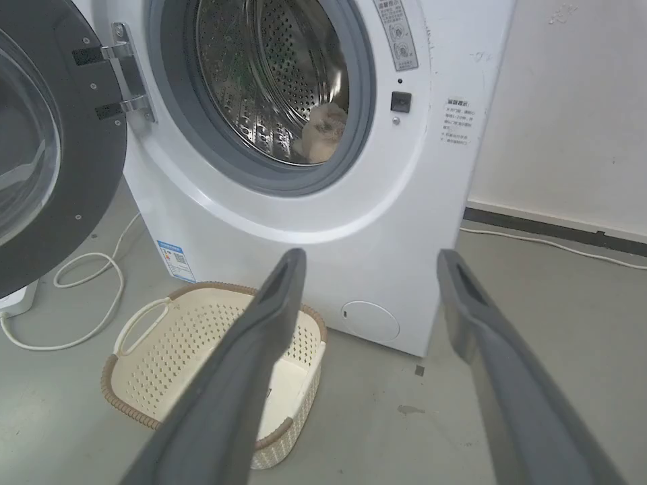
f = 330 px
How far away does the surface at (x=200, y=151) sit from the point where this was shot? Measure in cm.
I'd estimate 58.3 cm.
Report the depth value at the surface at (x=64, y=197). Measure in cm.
Roughly 50.1 cm from the viewpoint.
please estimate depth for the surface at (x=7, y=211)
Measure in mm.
I'd say 457 mm.
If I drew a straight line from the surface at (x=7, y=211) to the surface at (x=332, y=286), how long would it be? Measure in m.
0.454 m or so.
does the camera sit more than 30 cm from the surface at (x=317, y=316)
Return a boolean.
True
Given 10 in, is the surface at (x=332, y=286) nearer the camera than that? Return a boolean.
False
